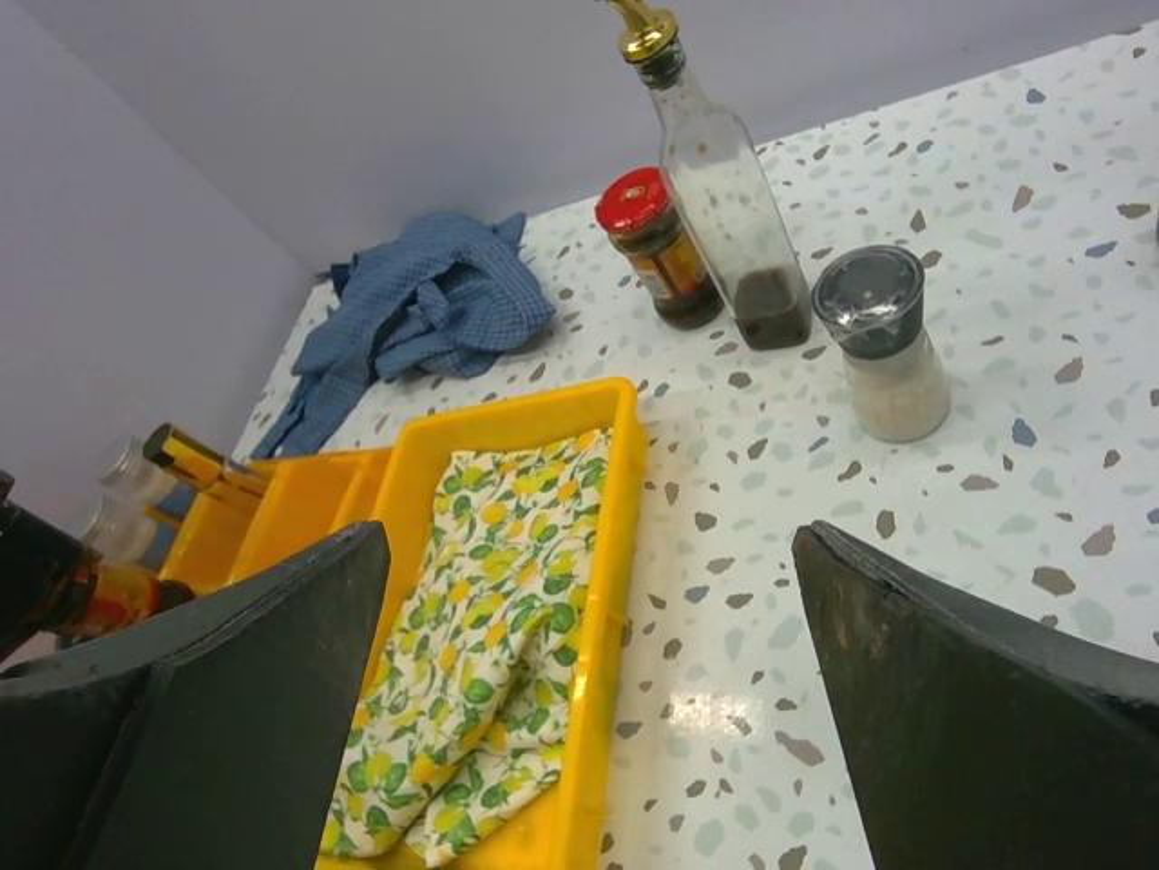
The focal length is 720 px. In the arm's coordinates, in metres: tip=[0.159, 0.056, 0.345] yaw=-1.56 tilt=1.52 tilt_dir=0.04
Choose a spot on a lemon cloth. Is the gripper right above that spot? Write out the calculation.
Lemon cloth: at (460, 724)
Going straight down, the gripper lands at: (895, 799)
Error right in the picture ≈ -0.259 m
Error up in the picture ≈ 0.060 m
Picture right, in the arm's axes = (cos(yaw), sin(yaw)) = (cos(-1.56), sin(-1.56)) = (0.011, -1.000)
Picture up, in the arm's axes = (-sin(yaw), cos(yaw)) = (1.000, 0.011)
Move = error right * picture right + error up * picture up = -0.259 * (0.011, -1.000) + 0.060 * (1.000, 0.011) = (0.057, 0.260) m
Goal = tip + move = (0.159, 0.056) + (0.057, 0.260) = (0.216, 0.316) m
Distance to move = sqrt(0.057^2 + 0.260^2) = 0.266 m
Lined up (within 0.02 m)? 0.266 >= 0.02, so no
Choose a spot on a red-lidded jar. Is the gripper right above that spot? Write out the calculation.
Red-lidded jar: at (638, 216)
Going straight down, the gripper lands at: (895, 799)
Error right in the picture ≈ -0.070 m
Error up in the picture ≈ 0.390 m
Picture right, in the arm's axes = (cos(yaw), sin(yaw)) = (cos(-1.56), sin(-1.56)) = (0.011, -1.000)
Picture up, in the arm's axes = (-sin(yaw), cos(yaw)) = (1.000, 0.011)
Move = error right * picture right + error up * picture up = -0.070 * (0.011, -1.000) + 0.390 * (1.000, 0.011) = (0.389, 0.074) m
Goal = tip + move = (0.159, 0.056) + (0.389, 0.074) = (0.548, 0.130) m
Distance to move = sqrt(0.389^2 + 0.074^2) = 0.396 m
Lined up (within 0.02 m)? 0.396 >= 0.02, so no
